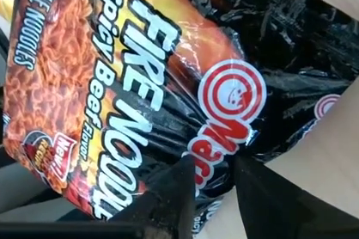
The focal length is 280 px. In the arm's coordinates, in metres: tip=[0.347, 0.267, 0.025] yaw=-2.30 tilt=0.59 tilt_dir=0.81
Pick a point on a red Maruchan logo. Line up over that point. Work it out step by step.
Red Maruchan logo: at (231, 100)
Where the gripper would land: (214, 164)
Gap right in the image: about 0.006 m
Gap up in the image: about 0.028 m
Image right, in the arm's axes = (cos(yaw), sin(yaw)) = (cos(-2.30), sin(-2.30)) = (-0.666, -0.746)
Image up, in the arm's axes = (-sin(yaw), cos(yaw)) = (0.746, -0.666)
Move = gap right * image right + gap up * image up = 0.006 * (-0.666, -0.746) + 0.028 * (0.746, -0.666) = (0.017, -0.023) m
New position = tip + move = (0.347, 0.267) + (0.017, -0.023) = (0.364, 0.244) m
Length of the move = sqrt(0.017^2 + (-0.023)^2) = 0.029 m
Lined up already (within 0.02 m)? 0.029 >= 0.02, so no
